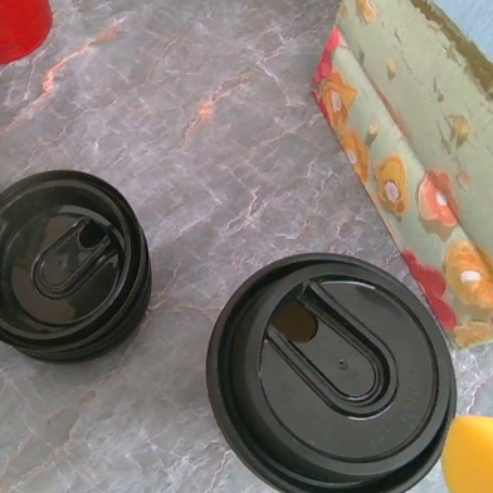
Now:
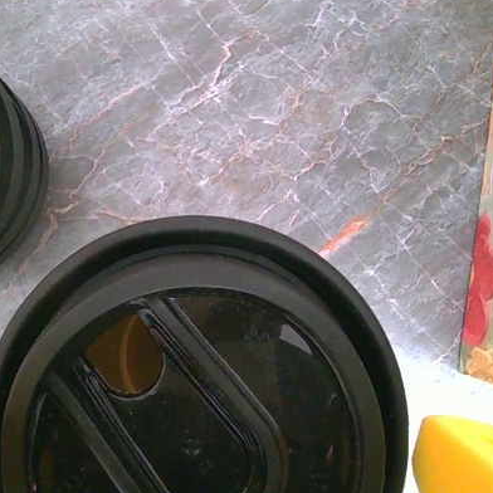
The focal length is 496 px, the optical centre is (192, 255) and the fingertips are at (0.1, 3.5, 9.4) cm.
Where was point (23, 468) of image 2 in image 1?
[260, 385]
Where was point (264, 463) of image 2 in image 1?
[385, 365]
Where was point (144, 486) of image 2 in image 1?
[323, 387]
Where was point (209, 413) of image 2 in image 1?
[346, 345]
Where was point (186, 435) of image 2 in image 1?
[339, 358]
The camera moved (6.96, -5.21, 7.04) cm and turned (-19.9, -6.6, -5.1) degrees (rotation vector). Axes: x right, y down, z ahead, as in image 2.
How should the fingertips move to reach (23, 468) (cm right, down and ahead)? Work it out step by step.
Match in image 1: (260, 385)
Lens distortion: small
Without the rotation = (260, 385) rotated by (19.9, 6.6, 5.1) degrees = (313, 219)
Disparity in x = 313 - 23 = 290 px
Pixels from centre = 313 - 192 = 121 px
Depth = (focal length × move right - pixels from centre × move ahead) / disparity = (496 × 6.96 - 121 × 7.04) / 290 = (3452.16 - 851.84) / 290 = 2600.32 / 290 = 9.0 cm
Right of the camera = (x - centre x) × depth / focal length = (23 - 192) × 9.0 / 496 = -3.1 cm
Down from the camera = (y - centre y) × depth / focal length = (468 - 255) × 9.0 / 496 = 3.9 cm
Offset = (right, down, depth) - fingertips = (-3.1, 3.9, 9.0) - (0.1, 3.5, 9.4) = (-3.2, 0.4, -0.4) cm
Between the fingers? maybe
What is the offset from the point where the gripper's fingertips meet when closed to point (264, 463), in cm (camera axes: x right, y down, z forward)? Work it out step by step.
Match in image 1: (385, 365)
Lens distortion: small
Without the rotation = (385, 365) rotated by (19.9, 6.6, 5.1) degrees = (446, 212)
Disparity in y = 212 - 463 = -251 px
Pixels from centre = 212 - 255 = -43 px
Depth = (focal length × move down - pixels from centre × move ahead) / disparity = (496 × (-5.21) - (-43) × 7.04) / (-251) = (-2584.16 - (-302.72)) / (-251) = -2281.44 / (-251) = 9.1 cm
Right of the camera = (x - centre x) × depth / focal length = (264 - 192) × 9.1 / 496 = 1.3 cm
Down from the camera = (y - centre y) × depth / focal length = (463 - 255) × 9.1 / 496 = 3.8 cm
Offset = (right, down, depth) - fingertips = (1.3, 3.8, 9.1) - (0.1, 3.5, 9.4) = (1.2, 0.3, -0.3) cm
Between the fingers? yes
